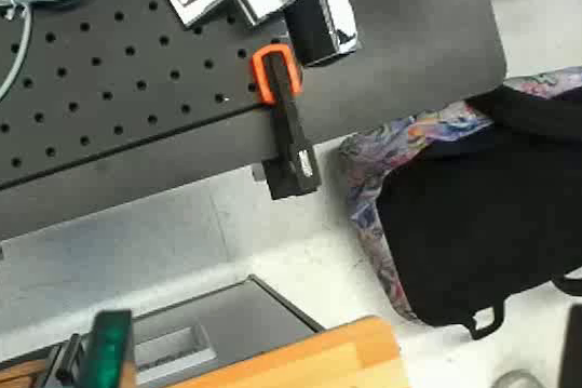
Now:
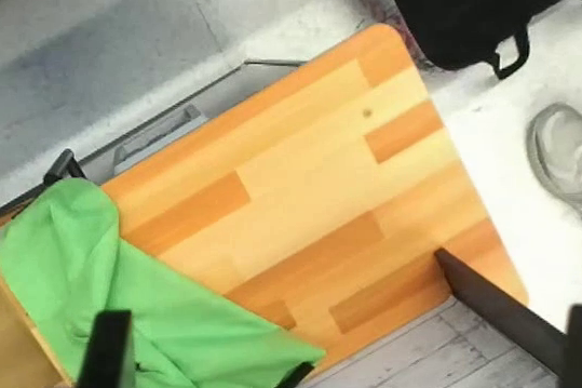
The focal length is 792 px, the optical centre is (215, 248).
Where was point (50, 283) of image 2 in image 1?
out of view
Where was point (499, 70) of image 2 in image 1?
[474, 331]
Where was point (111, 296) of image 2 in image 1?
out of view
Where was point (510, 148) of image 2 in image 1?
out of view
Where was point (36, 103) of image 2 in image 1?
[54, 273]
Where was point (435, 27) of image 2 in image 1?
[424, 287]
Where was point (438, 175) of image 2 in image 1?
out of view
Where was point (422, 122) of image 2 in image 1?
out of view
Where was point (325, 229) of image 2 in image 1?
out of view
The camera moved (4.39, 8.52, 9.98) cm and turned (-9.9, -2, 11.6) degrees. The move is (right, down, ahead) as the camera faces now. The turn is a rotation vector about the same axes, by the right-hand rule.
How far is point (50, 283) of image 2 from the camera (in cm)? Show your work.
In image 1: out of view, so can't triangulate
Depth by eye ≈ 68.8 cm
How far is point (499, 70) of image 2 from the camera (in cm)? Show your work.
In image 1: (474, 331)
Lens distortion: small
Corrected for the turn = (474, 331) rotated by (9.9, 2, -11.6) degrees = (503, 137)
Shift in y = 137 - 70 = 67 px
Pixels from centre = 137 - 248 = -111 px
Depth = (focal length × move down - pixels from centre × move ahead) / shift = (792 × 8.52 - (-111) × 9.98) / 67 = (6747.84 - (-1107.78)) / 67 = 7855.62 / 67 = 117.2 cm
